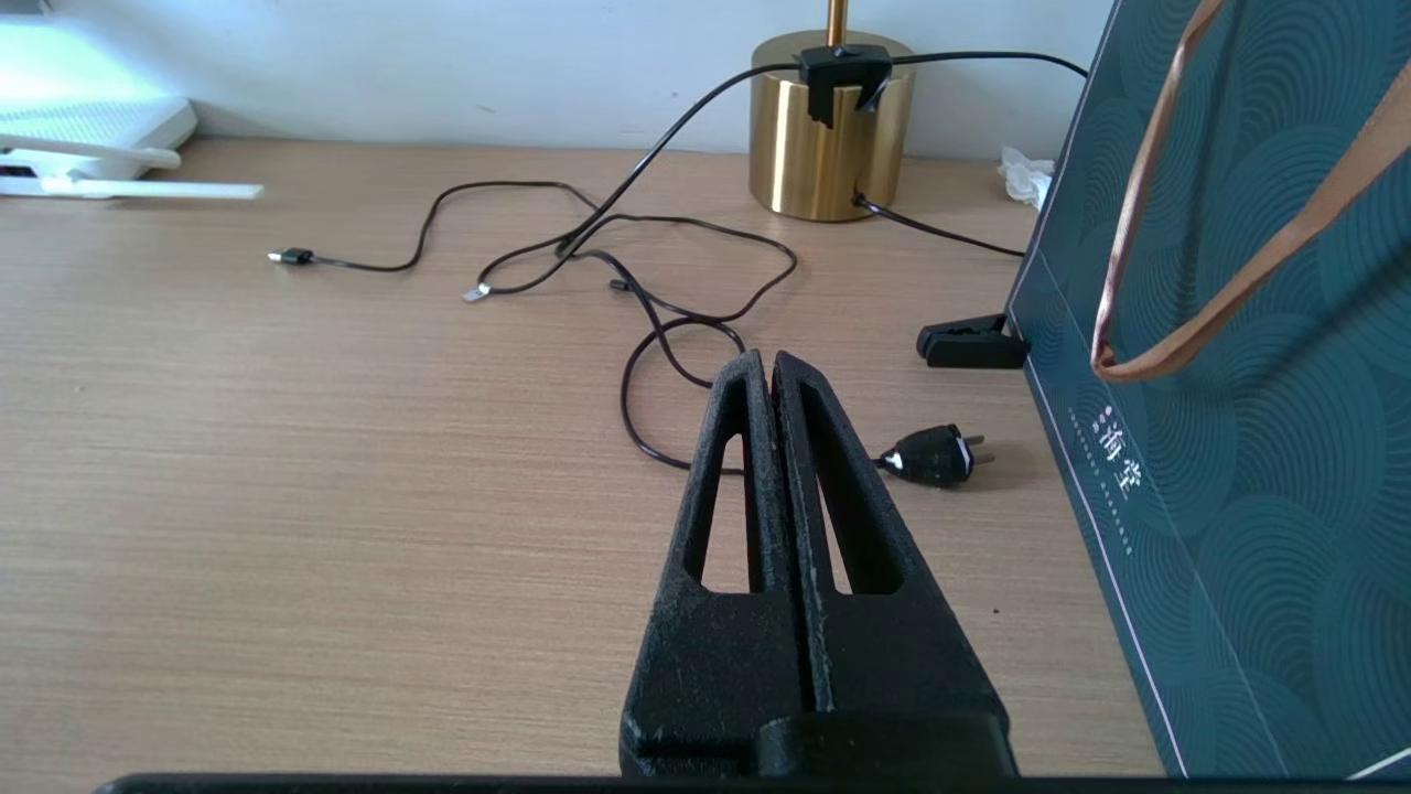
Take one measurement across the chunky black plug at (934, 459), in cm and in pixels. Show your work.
Physical span ≈ 3.1 cm
Edges: (925, 429), (943, 487)
Span in the image = √((943 - 925)² + (487 - 429)²) = 61 px
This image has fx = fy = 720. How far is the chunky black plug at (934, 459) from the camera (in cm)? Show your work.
Distance from the camera = focal length · physical span / span in the image = 720 · 3.1 / 61 = 36.6 cm
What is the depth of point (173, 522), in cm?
35.7
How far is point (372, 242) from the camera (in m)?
0.538
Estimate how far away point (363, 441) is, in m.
0.395
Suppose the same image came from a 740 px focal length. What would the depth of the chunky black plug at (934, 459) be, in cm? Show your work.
Distance from the camera = focal length · physical span / span in the image = 740 · 3.1 / 61 = 37.6 cm
